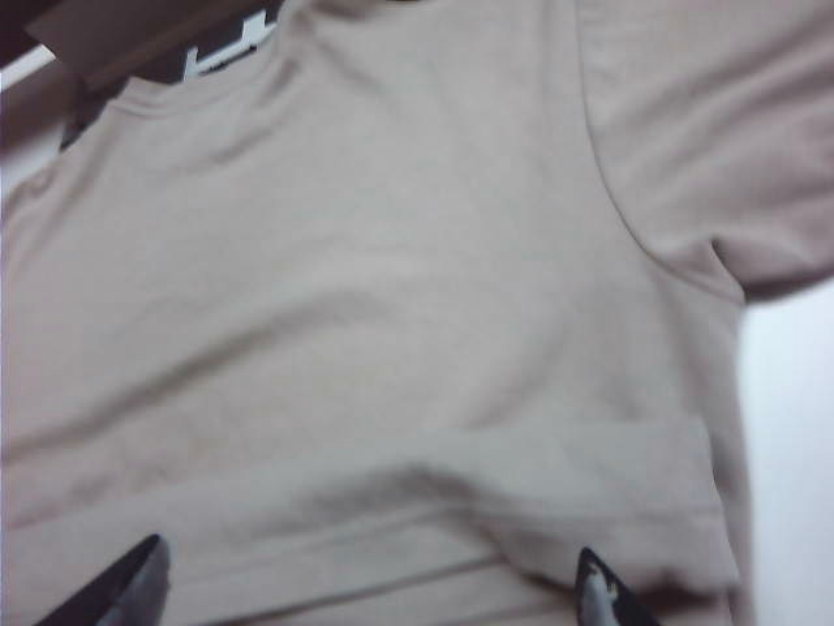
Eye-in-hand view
Query: If the sleeve located at (708, 94) were nudged away from the picture's centre line, which way would it travel, right or left?
Result: right
Query: Which way should the wrist camera pan, right or left, to push the sleeve located at (708, 94) out of the image soonest?
Result: left
